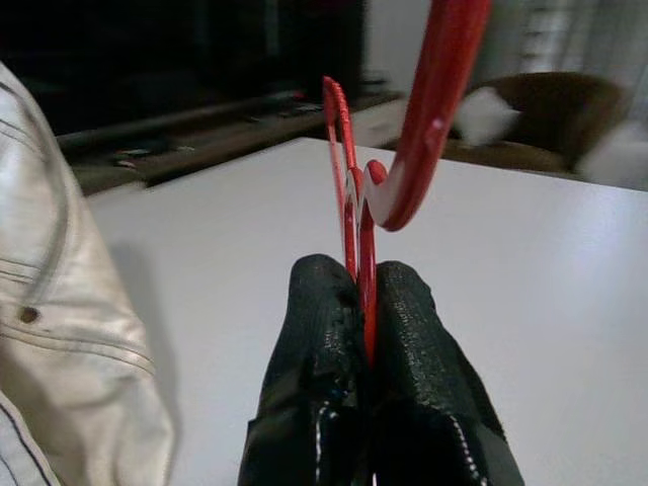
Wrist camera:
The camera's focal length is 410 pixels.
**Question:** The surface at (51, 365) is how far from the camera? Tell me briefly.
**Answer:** 22.9 cm.

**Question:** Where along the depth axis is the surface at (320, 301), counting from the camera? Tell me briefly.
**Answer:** It's roughly 7.2 cm from the lens.

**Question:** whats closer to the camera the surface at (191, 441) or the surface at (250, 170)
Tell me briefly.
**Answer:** The surface at (191, 441), it seems.

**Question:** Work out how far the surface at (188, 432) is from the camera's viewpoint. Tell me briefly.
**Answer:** 25.0 cm from the camera.

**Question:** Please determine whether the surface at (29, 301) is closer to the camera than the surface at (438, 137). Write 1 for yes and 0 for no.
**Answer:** 0

